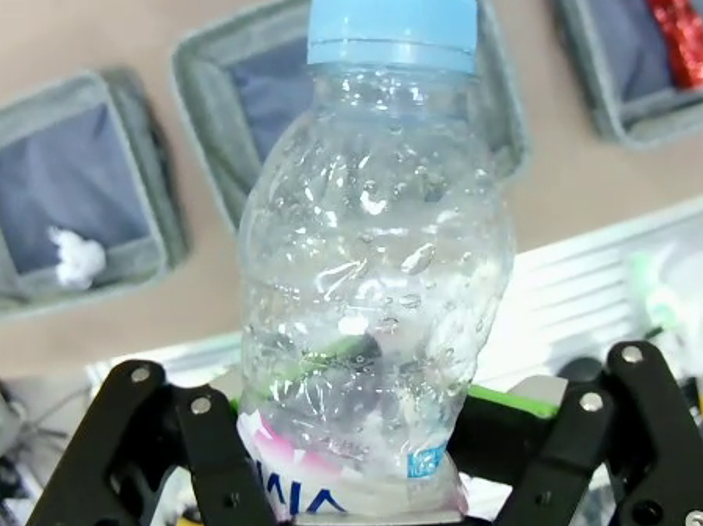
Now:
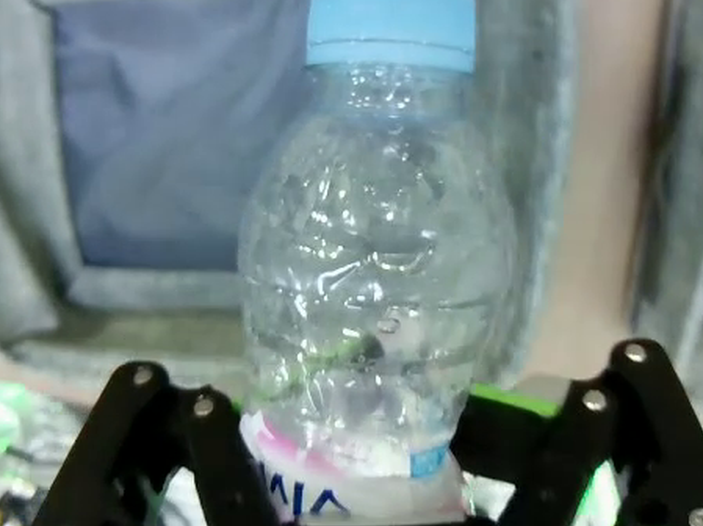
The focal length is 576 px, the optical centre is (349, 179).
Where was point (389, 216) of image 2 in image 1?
moved
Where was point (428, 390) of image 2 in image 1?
moved
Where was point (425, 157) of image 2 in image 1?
moved
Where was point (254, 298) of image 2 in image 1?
on the gripper
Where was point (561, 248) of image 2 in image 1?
[538, 102]
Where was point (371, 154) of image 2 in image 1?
moved
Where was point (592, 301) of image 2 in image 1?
[571, 127]
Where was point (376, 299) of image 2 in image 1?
moved
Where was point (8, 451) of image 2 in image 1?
hidden
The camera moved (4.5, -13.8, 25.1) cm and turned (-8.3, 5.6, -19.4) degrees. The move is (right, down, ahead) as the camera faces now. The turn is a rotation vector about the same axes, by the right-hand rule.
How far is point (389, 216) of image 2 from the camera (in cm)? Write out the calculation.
In image 1: it moved, so can't triangulate
Depth by eye ≈ 9.1 cm
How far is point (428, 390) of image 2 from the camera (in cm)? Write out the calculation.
In image 1: it moved, so can't triangulate
Depth by eye ≈ 9.1 cm
